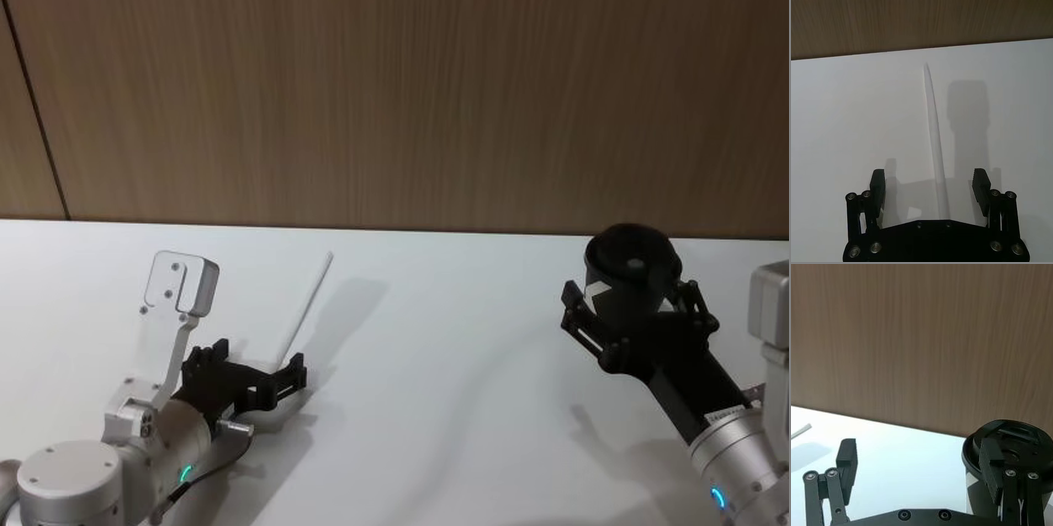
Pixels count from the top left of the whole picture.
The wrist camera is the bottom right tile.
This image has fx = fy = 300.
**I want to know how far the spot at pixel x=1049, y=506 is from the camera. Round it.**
about 14 inches

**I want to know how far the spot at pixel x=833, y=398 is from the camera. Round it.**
about 20 inches

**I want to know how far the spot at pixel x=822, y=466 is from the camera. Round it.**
about 16 inches

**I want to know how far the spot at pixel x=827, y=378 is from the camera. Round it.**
about 20 inches

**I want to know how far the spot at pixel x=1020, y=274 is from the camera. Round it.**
about 15 inches

